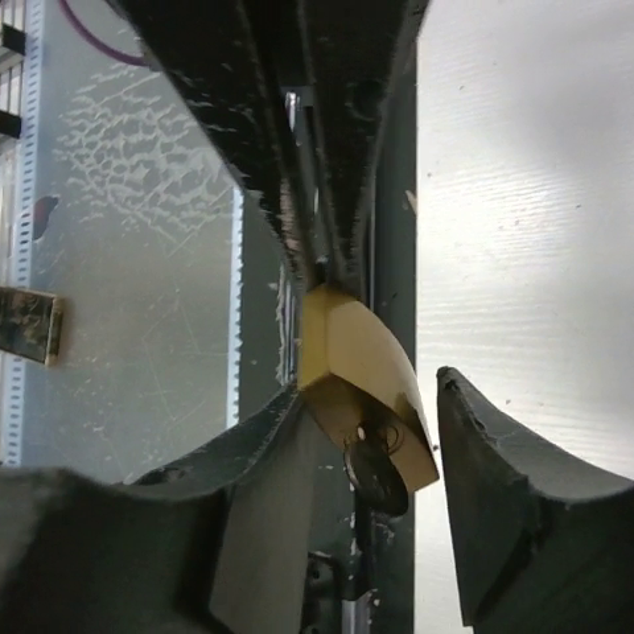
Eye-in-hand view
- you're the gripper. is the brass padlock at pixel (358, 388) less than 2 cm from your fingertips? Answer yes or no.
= no
